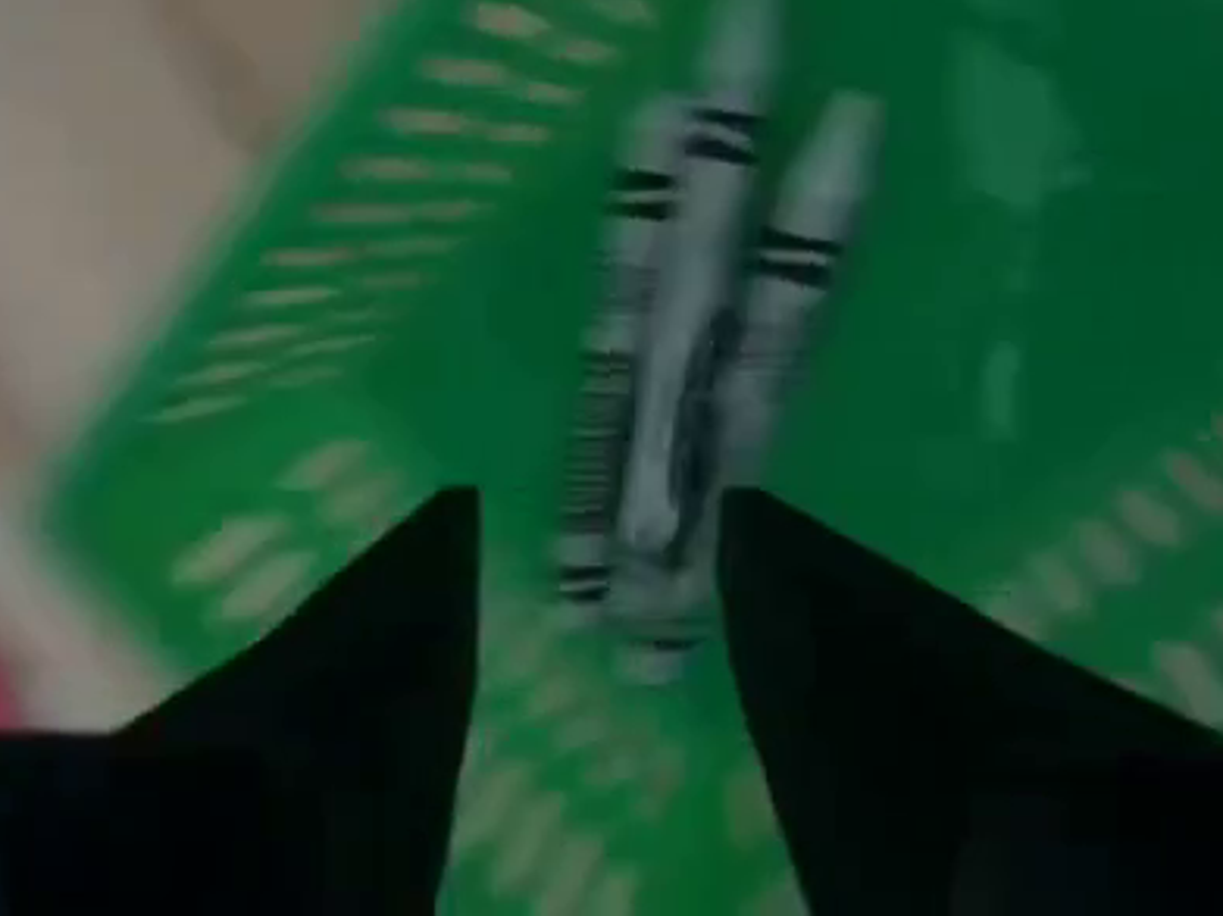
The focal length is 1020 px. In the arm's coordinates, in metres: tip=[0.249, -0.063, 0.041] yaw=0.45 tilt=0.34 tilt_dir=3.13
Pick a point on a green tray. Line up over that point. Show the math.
Green tray: pixel (1152, 404)
Where the gripper would land: (670, 442)
Error right in the picture: about 0.063 m
Error up in the picture: about 0.007 m
Picture right, in the arm's axes = (cos(yaw), sin(yaw)) = (cos(0.45), sin(0.45)) = (0.900, 0.435)
Picture up, in the arm's axes = (-sin(yaw), cos(yaw)) = (-0.435, 0.900)
Move = error right * picture right + error up * picture up = 0.063 * (0.900, 0.435) + 0.007 * (-0.435, 0.900) = (0.054, 0.034) m
New position = tip + move = (0.249, -0.063) + (0.054, 0.034) = (0.303, -0.029) m
Length of the move = sqrt(0.054^2 + 0.034^2) = 0.064 m
Lined up to begin with (within 0.02 m)? 0.064 >= 0.02, so no
